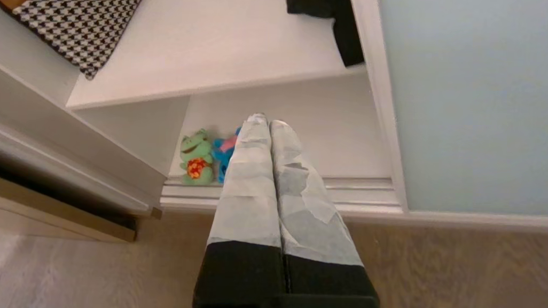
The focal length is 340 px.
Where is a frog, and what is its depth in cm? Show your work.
Pixel: (196, 147)
Edge pixels: (195, 133), (197, 184)
Apparent size = sqrt((197 - 195)**2 + (184 - 133)**2) = 51 px
Actual size ~ 17.2 cm
Distance from the camera = focal length * actual size / apparent size = 340 * 17.2 / 51 = 114.7 cm
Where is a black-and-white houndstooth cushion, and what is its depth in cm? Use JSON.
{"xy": [77, 12], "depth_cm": 78.8}
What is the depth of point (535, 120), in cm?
46.4
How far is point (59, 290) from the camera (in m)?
1.314
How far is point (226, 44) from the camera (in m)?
0.729
